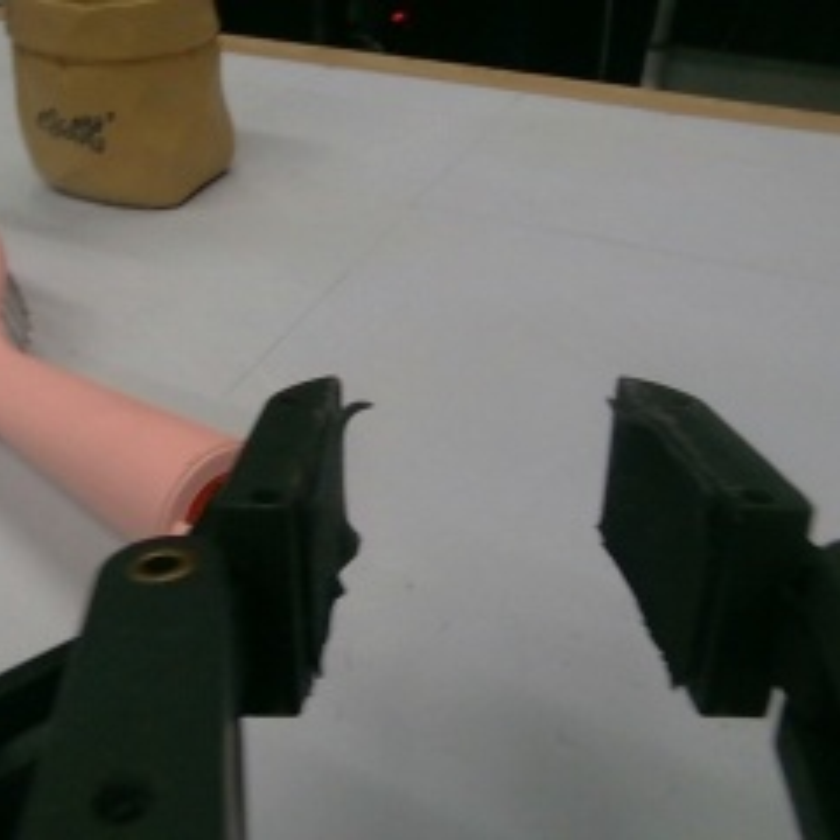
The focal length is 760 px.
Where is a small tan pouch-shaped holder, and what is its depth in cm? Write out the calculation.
Location: (120, 99)
Endpoints: (19, 103), (222, 103)
Apparent span = 222 - 19 = 203 px
True span ≈ 7.8 cm
Distance = focal length × true span / apparent span = 760 × 7.8 / 203 = 29.2 cm
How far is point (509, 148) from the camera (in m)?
0.355
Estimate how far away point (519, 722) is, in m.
0.145
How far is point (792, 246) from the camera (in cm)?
28.4
